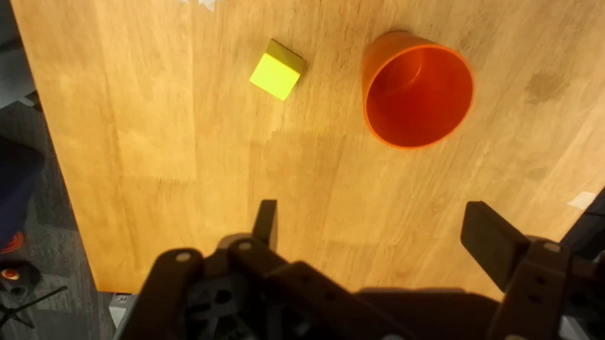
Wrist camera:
The yellow cube @ (278,71) is approximately 3 centimetres in width.
